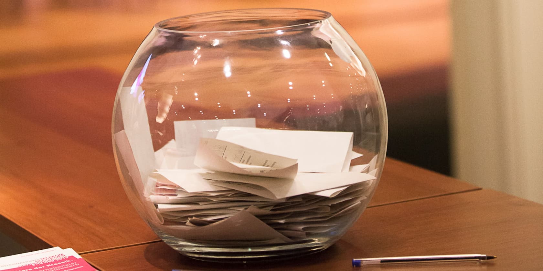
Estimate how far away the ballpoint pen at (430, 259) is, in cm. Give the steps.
Opposite edges: (352, 263), (495, 256)
Physical size across the view ≈ 14.9 cm
Size in pixels = √((495 − 352)² + (263 − 256)²) = 143 px
Focal length ≈ 1450 px
Depth = focal length × physical size / size in pixels = 1450 × 14.9 / 143 = 151.1 cm
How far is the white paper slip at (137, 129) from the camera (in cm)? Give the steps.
Opposite edges: (127, 86), (145, 185)
Physical size across the view ≈ 10.6 cm
Size in pixels = √((145 − 127)² + (185 − 86)²) = 101 px
Depth = focal length × physical size / size in pixels = 1450 × 10.6 / 101 = 152.2 cm
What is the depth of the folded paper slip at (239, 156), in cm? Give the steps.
Opposite edges: (196, 152), (298, 169)
Physical size across the view ≈ 10.5 cm
Size in pixels = √((298 − 196)² + (169 − 152)²) = 103 px
Depth = focal length × physical size / size in pixels = 1450 × 10.5 / 103 = 147.8 cm
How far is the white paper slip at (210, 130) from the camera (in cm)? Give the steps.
Opposite edges: (174, 129), (255, 126)
Physical size across the view ≈ 8.5 cm
Size in pixels = √((255 − 174)² + (129 − 126)²) = 81 px
Depth = focal length × physical size / size in pixels = 1450 × 8.5 / 81 = 152.2 cm
